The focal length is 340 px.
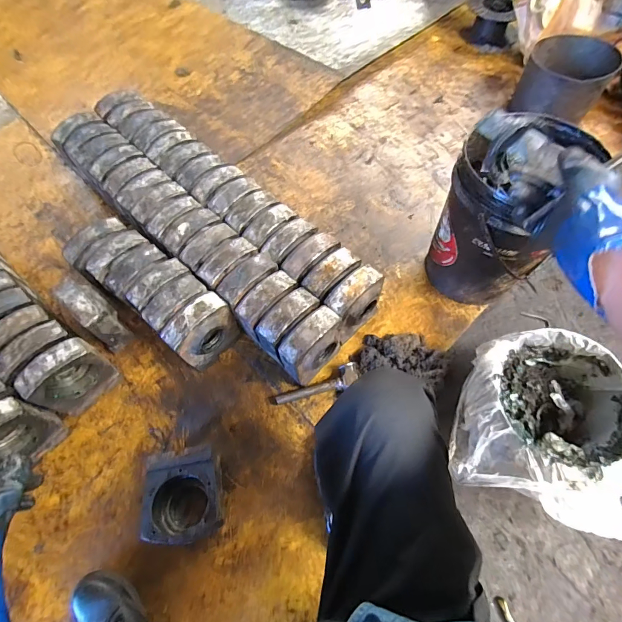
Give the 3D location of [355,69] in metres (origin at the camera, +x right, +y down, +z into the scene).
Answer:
(0.187, -1.003, 1.566)

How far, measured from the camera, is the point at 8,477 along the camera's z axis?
38.9 cm

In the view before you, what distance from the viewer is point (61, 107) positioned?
149.7 centimetres

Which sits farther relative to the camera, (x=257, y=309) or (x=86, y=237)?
(x=86, y=237)

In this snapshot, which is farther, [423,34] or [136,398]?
[423,34]

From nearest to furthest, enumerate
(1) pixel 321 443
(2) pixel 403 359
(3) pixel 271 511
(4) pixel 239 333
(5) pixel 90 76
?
(1) pixel 321 443 → (3) pixel 271 511 → (2) pixel 403 359 → (4) pixel 239 333 → (5) pixel 90 76

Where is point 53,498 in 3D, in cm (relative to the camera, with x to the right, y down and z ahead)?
(-60.6, 44.6, 76.9)

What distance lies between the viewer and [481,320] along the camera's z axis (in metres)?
1.01

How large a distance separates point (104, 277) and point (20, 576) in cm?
69.1

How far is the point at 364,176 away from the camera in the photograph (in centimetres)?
129.9

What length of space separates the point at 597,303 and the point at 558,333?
0.49 m

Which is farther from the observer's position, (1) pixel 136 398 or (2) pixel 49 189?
(2) pixel 49 189

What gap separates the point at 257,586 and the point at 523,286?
3.508 ft

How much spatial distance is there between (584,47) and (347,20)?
102.1 cm

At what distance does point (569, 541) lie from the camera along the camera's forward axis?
730 mm

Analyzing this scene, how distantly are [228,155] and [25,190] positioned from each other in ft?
2.33

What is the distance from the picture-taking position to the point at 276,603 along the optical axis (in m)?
0.68

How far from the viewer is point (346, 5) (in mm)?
1860

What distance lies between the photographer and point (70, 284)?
0.85 metres

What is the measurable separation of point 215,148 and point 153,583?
1376mm

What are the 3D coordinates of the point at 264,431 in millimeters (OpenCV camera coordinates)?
(-120, 317, 863)

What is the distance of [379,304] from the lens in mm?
1034

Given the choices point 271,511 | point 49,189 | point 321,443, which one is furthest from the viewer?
point 49,189
